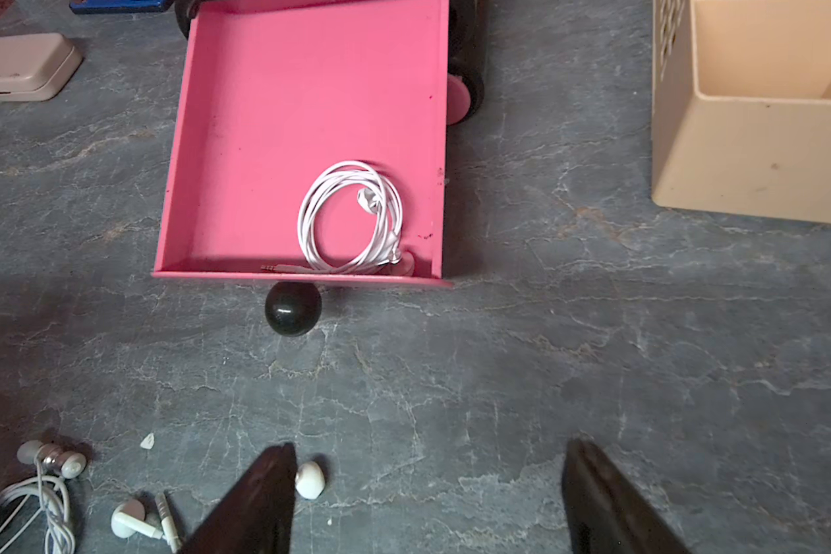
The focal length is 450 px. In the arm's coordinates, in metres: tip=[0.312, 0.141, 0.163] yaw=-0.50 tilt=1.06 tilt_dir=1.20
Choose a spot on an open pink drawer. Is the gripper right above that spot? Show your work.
Open pink drawer: at (277, 118)
Where the gripper would land: (491, 506)
Offset right in the image ≈ -0.119 m
Offset up in the image ≈ 0.201 m
Image right, in the arm's axes = (cos(yaw), sin(yaw)) = (cos(-0.50), sin(-0.50)) = (0.878, -0.479)
Image up, in the arm's axes = (-sin(yaw), cos(yaw)) = (0.479, 0.878)
Move = offset right × image right + offset up × image up = -0.119 × (0.878, -0.479) + 0.201 × (0.479, 0.878) = (-0.008, 0.233) m
Goal = tip + move = (0.312, 0.141) + (-0.008, 0.233) = (0.304, 0.374) m
Distance to move = √((-0.008)² + 0.233²) = 0.233 m
Lined up (within 0.02 m)? 0.233 ≥ 0.02, so no
